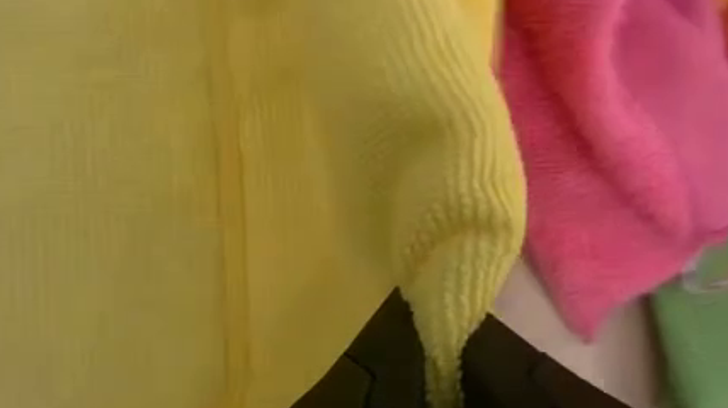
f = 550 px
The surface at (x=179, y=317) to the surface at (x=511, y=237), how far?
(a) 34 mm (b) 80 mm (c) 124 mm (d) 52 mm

b

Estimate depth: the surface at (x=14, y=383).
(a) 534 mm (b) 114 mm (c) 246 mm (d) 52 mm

b

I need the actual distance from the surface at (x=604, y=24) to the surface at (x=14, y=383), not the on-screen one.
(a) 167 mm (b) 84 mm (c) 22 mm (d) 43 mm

a

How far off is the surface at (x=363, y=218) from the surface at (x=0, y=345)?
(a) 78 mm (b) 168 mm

a

